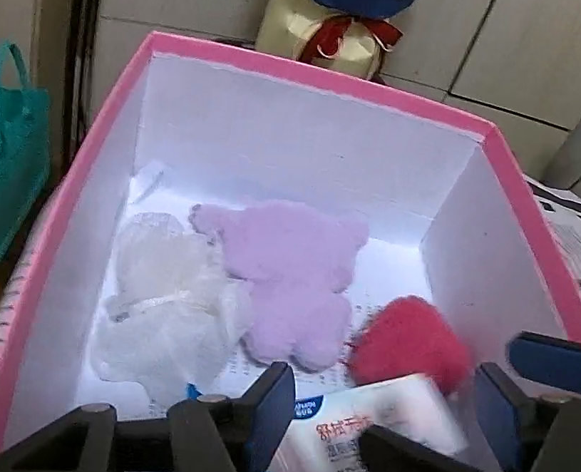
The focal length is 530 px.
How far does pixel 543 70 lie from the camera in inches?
39.43

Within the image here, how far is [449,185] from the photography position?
12.79 inches

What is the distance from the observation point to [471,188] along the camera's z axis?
305 millimetres

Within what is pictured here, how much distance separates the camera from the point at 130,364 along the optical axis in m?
0.229

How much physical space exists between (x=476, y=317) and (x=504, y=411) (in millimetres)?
176

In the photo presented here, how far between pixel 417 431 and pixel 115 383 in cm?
13.8

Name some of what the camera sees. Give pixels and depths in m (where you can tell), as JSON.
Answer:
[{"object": "wipes pack", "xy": [326, 461], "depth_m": 0.187}, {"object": "white mesh pouf", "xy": [160, 302]}, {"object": "purple plush", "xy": [289, 288], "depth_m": 0.267}, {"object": "red plush", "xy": [410, 345], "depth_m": 0.258}, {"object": "pink box", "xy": [300, 128], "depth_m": 0.299}]

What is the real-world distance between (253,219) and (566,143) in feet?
3.624

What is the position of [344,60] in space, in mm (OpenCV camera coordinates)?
(74, -258, 750)

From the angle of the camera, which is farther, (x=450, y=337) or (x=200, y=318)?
(x=450, y=337)

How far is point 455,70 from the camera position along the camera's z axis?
100.2 centimetres

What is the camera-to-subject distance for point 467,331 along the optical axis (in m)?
0.283

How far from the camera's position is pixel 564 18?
0.913m

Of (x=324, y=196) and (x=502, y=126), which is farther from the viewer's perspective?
(x=502, y=126)

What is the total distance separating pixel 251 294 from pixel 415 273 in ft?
0.432

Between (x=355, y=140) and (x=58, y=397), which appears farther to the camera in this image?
(x=355, y=140)

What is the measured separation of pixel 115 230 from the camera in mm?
284

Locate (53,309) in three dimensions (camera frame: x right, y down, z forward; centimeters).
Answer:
(-8.1, 2.4, 16.6)
